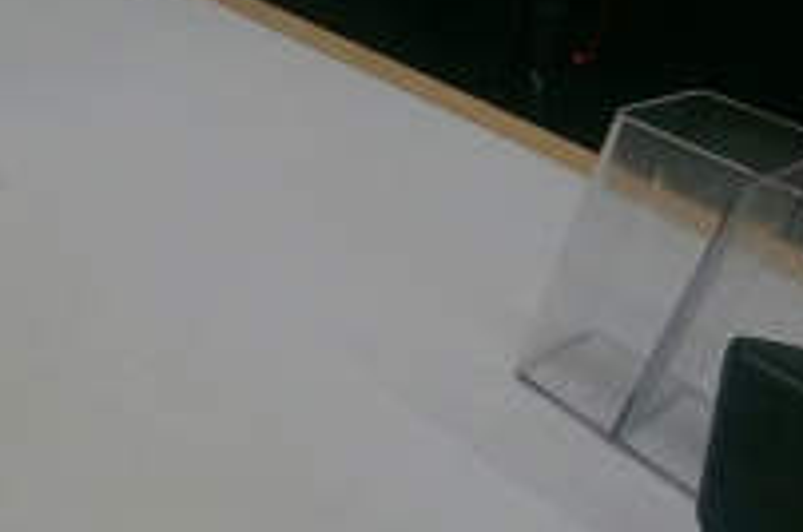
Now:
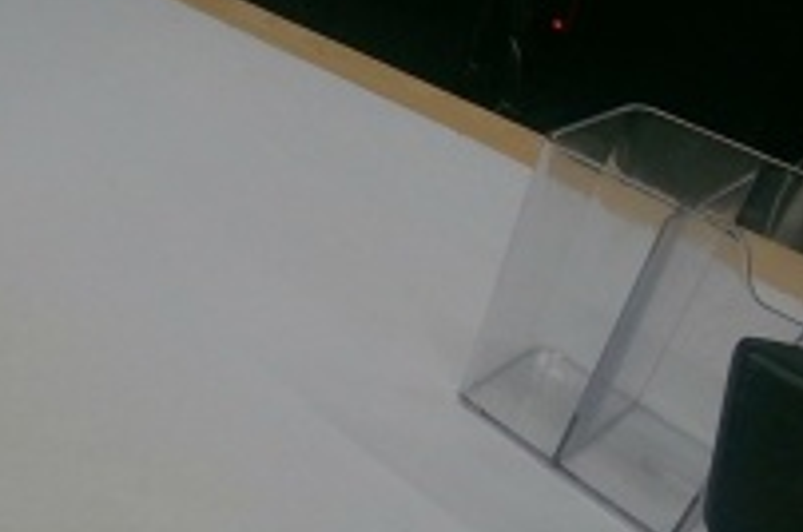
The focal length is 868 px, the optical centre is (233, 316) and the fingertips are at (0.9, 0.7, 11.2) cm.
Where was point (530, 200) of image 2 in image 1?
[590, 190]
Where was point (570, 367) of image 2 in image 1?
[623, 352]
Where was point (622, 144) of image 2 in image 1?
[683, 132]
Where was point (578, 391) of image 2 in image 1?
[634, 374]
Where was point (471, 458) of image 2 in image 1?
[530, 432]
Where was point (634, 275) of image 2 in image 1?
[689, 273]
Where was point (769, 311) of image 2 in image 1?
out of view
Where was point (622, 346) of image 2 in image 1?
[677, 337]
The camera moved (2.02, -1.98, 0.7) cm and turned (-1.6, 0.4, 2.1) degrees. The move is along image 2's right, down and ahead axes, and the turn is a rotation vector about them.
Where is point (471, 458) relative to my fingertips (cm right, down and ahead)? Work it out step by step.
Same point in image 1: (530, 432)
Lens distortion: small
Corrected for the turn = (530, 432) rotated by (1.6, -0.4, -2.1) degrees = (526, 396)
Disparity in y = 396 - 458 = -62 px
Pixels from centre = 396 - 316 = 80 px
Depth = (focal length · move down - pixels from centre · move ahead) / disparity = (868 · (-1.98) - 80 · 0.7) / (-62) = (-1718.64 - 56) / (-62) = -1774.64 / (-62) = 28.6 cm
Right of the camera = (x - centre x) · depth / focal length = (471 - 233) · 28.6 / 868 = 7.8 cm
Down from the camera = (y - centre y) · depth / focal length = (458 - 316) · 28.6 / 868 = 4.7 cm
Offset = (right, down, depth) - fingertips = (7.8, 4.7, 28.6) - (0.9, 0.7, 11.2) = (6.9, 4.0, 17.4) cm
If I closed now, would that point be between the fingertips? no
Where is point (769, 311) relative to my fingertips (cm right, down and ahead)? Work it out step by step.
Same point in image 1: out of view, so can't triangulate
Estimated depth ≈ 21.8 cm
Right of the camera = (x - centre x) · depth / focal length = (769 - 233) · 21.8 / 868 = 13.5 cm
Down from the camera = (y - centre y) · depth / focal length = (311 - 316) · 21.8 / 868 = -0.1 cm
Offset = (right, down, depth) - fingertips = (13.5, -0.1, 21.8) - (0.9, 0.7, 11.2) = (12.6, -0.8, 10.6) cm
If I closed now, would that point be between the fingertips? no
